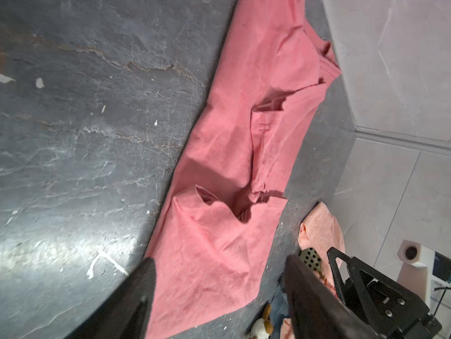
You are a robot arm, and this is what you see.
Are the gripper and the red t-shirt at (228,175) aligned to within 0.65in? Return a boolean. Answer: False
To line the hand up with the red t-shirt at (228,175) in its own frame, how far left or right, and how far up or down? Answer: Right by 1.2cm, then down by 3.1cm
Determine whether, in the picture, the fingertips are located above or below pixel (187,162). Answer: Below
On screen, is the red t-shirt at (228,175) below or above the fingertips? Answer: Above
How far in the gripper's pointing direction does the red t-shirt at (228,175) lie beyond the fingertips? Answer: Around 13.9cm
